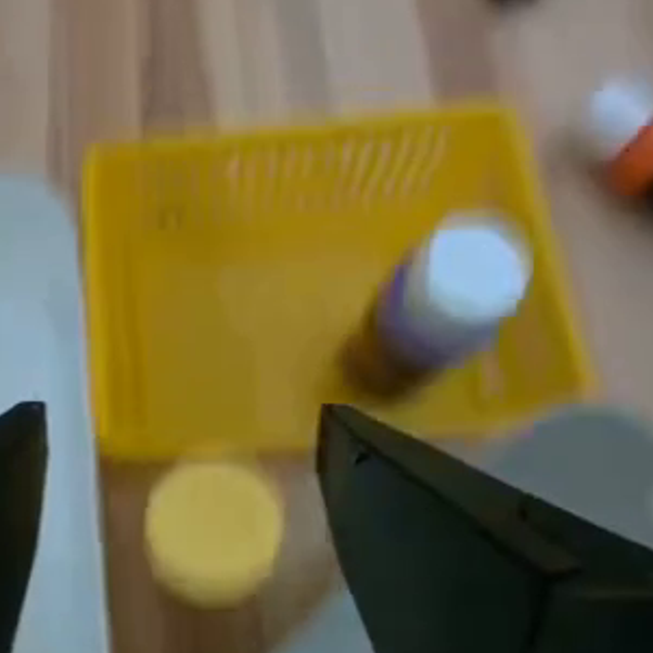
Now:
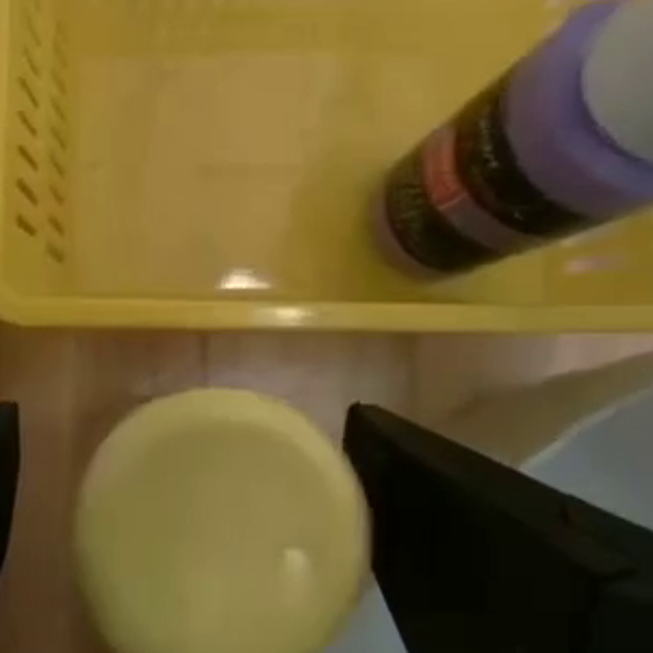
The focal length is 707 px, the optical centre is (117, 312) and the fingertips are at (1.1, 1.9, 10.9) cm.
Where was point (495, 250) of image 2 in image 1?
[417, 378]
